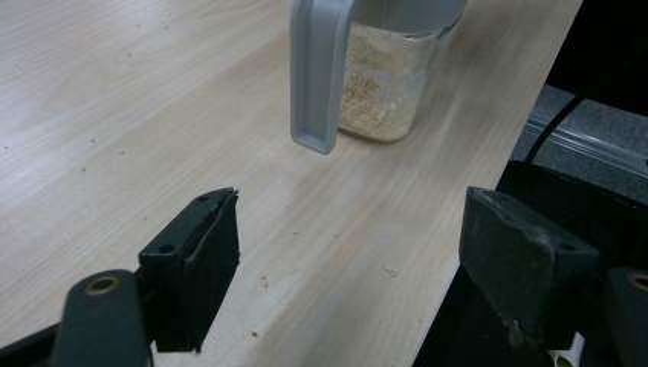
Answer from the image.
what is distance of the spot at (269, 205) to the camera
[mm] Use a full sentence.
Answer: Along the camera's viewing axis, the spot at (269, 205) is 165 mm out.
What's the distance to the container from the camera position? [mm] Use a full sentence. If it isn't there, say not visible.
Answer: The container is at a depth of 164 mm.
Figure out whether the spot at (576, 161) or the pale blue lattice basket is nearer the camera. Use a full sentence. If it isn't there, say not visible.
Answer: not visible
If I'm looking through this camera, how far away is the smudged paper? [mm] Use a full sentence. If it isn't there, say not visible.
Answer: not visible
